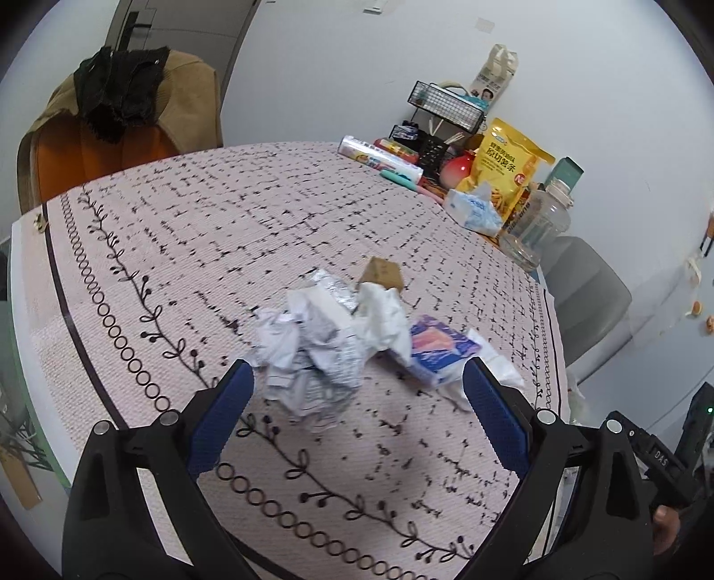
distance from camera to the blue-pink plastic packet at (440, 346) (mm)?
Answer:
Depth: 187 mm.
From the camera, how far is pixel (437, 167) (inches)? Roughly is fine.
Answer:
32 in from the camera.
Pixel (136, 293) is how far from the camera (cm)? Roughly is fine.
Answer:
Estimated at 16 cm.
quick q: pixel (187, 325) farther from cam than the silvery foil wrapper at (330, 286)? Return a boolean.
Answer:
false
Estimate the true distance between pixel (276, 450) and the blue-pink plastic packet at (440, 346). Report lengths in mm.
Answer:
Roughly 130 mm in a straight line.
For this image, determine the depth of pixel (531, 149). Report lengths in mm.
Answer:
About 566 mm.
